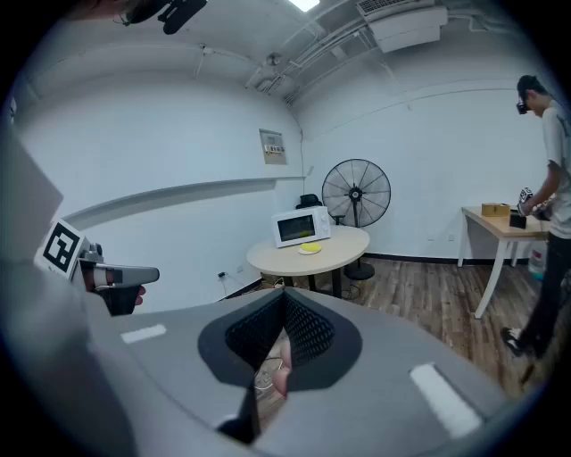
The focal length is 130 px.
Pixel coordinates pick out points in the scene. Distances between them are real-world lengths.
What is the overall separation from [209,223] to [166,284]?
0.84 meters

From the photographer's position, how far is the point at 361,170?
134.1 cm

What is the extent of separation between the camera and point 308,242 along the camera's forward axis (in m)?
1.06

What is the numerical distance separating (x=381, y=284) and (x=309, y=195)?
67.50 inches

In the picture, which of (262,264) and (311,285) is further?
(311,285)

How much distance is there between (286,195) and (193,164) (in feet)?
4.53

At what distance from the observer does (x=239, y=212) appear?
1.71 meters

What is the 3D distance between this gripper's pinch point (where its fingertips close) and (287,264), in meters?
0.67

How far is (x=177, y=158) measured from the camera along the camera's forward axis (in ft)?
3.55

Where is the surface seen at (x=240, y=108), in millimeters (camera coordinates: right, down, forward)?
(-642, -1620, 1487)

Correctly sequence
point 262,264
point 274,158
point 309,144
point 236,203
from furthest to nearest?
point 309,144, point 274,158, point 236,203, point 262,264

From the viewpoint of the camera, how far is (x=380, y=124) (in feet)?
4.39

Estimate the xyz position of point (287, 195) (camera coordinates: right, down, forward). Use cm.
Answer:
(2.1, -46.0, 215.1)

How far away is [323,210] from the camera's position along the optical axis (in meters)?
1.01

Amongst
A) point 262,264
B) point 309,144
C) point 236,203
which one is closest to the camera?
point 262,264

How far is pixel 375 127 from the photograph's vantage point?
140.0 cm

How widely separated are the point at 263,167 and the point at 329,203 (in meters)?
1.02

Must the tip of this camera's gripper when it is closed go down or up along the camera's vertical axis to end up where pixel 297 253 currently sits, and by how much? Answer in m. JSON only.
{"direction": "down", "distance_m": 0.145}

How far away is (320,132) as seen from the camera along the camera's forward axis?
1.99m

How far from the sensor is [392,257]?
1.67 metres

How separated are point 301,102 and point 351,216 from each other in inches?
91.93

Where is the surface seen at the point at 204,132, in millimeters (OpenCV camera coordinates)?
(-940, -1058, 1236)

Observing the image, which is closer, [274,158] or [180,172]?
[180,172]

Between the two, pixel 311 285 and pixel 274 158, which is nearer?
pixel 311 285

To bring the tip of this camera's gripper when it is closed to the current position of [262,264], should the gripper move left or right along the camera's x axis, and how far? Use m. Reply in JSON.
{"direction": "left", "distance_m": 0.141}

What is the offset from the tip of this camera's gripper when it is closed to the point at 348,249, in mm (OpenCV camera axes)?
(390, 103, 676)

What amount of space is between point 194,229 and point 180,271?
0.50m
